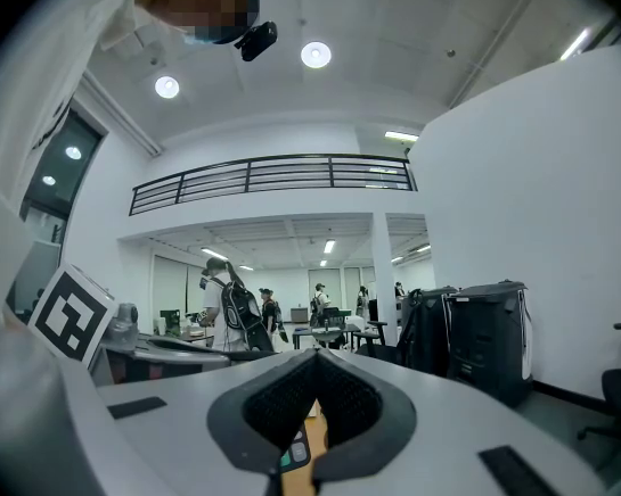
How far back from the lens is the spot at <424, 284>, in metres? Approximately 4.837 metres
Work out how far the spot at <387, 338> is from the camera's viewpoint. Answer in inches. Approximately 79.2 inches
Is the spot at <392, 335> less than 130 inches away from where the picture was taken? Yes
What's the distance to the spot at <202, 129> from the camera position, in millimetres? Approximately 3034 millimetres
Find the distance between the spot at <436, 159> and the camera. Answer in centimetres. Approximately 207.1 centimetres
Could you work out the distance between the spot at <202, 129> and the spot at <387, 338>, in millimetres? Approximately 5188 millimetres
